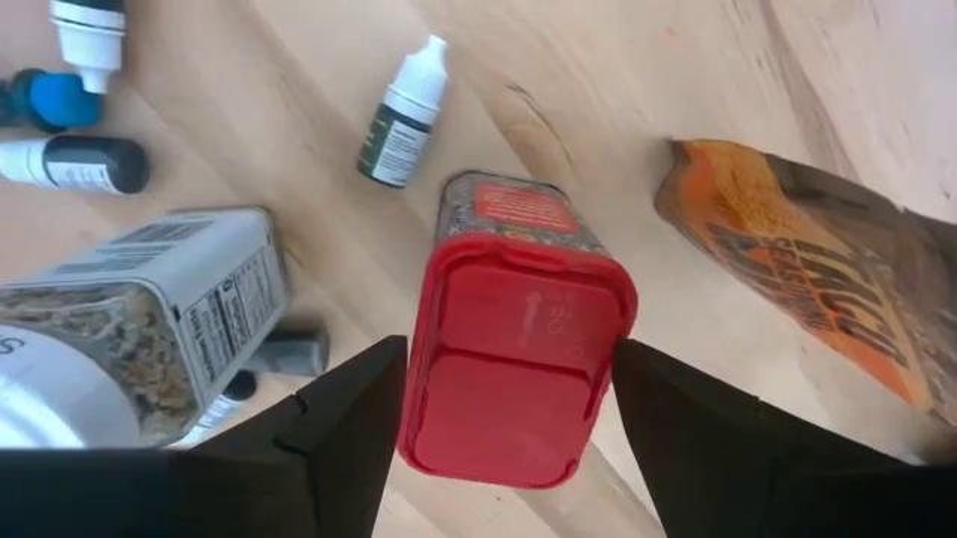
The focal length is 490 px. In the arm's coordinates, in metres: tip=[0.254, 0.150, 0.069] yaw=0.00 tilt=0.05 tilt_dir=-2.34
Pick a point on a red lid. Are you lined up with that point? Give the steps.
Red lid: pixel (516, 359)
Spot straight below the gripper: (521, 348)
Offset right in the image ≈ -0.001 m
Offset up in the image ≈ -0.003 m
Image right, in the arm's axes = (cos(yaw), sin(yaw)) = (cos(0.00), sin(0.00)) = (1.000, 0.000)
Image up, in the arm's axes = (-sin(yaw), cos(yaw)) = (0.000, 1.000)
Move = offset right · image right + offset up · image up = -0.001 · (1.000, 0.000) + (-0.003) · (0.000, 1.000) = (-0.001, -0.003) m
Target = tip + move = (0.254, 0.150) + (-0.001, -0.003) = (0.253, 0.147) m
Distance to move = √((-0.001)² + (-0.003)²) = 0.003 m
Lined up (within 0.02 m)? 0.003 < 0.02, so yes
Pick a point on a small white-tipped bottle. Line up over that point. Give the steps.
Small white-tipped bottle: pixel (404, 120)
Spot straight below the gripper: (521, 348)
Offset right in the image ≈ -0.035 m
Offset up in the image ≈ 0.044 m
Image right, in the arm's axes = (cos(yaw), sin(yaw)) = (cos(0.00), sin(0.00)) = (1.000, 0.000)
Image up, in the arm's axes = (-sin(yaw), cos(yaw)) = (0.000, 1.000)
Move = offset right · image right + offset up · image up = -0.035 · (1.000, 0.000) + 0.044 · (0.000, 1.000) = (-0.035, 0.044) m
Target = tip + move = (0.254, 0.150) + (-0.035, 0.044) = (0.219, 0.194) m
Distance to move = √((-0.035)² + 0.044²) = 0.056 m
Already lined up (within 0.02 m)? 0.056 ≥ 0.02, so no
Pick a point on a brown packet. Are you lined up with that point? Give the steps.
Brown packet: pixel (808, 299)
Spot straight below the gripper: (521, 348)
Offset right in the image ≈ 0.068 m
Offset up in the image ≈ 0.009 m
Image right, in the arm's axes = (cos(yaw), sin(yaw)) = (cos(0.00), sin(0.00)) = (1.000, 0.000)
Image up, in the arm's axes = (-sin(yaw), cos(yaw)) = (0.000, 1.000)
Move = offset right · image right + offset up · image up = 0.068 · (1.000, 0.000) + 0.009 · (0.000, 1.000) = (0.068, 0.009) m
Target = tip + move = (0.254, 0.150) + (0.068, 0.009) = (0.322, 0.159) m
Distance to move = √(0.068² + 0.009²) = 0.069 m
Lined up (within 0.02 m)? 0.069 ≥ 0.02, so no
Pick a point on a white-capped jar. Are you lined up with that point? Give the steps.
White-capped jar: pixel (135, 329)
Spot straight below the gripper: (521, 348)
Offset right in the image ≈ -0.088 m
Offset up in the image ≈ 0.005 m
Image right, in the arm's axes = (cos(yaw), sin(yaw)) = (cos(0.00), sin(0.00)) = (1.000, 0.000)
Image up, in the arm's axes = (-sin(yaw), cos(yaw)) = (0.000, 1.000)
Move = offset right · image right + offset up · image up = -0.088 · (1.000, 0.000) + 0.005 · (0.000, 1.000) = (-0.088, 0.005) m
Target = tip + move = (0.254, 0.150) + (-0.088, 0.005) = (0.166, 0.155) m
Distance to move = √((-0.088)² + 0.005²) = 0.088 m
Lined up (within 0.02 m)? 0.088 ≥ 0.02, so no
